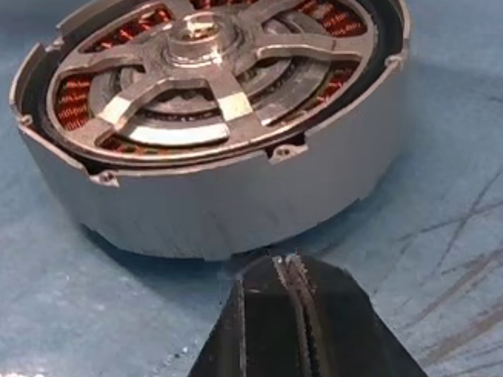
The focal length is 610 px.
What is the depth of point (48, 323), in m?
0.14
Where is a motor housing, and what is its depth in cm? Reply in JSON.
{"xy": [223, 183], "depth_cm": 12.3}
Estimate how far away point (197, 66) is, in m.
0.15
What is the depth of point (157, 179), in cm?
12.4
